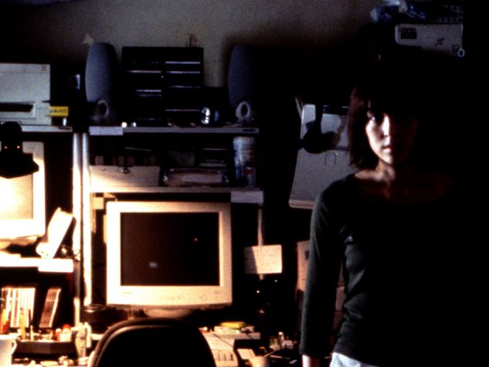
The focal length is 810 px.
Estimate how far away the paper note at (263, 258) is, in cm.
327.0
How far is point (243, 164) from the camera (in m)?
3.240
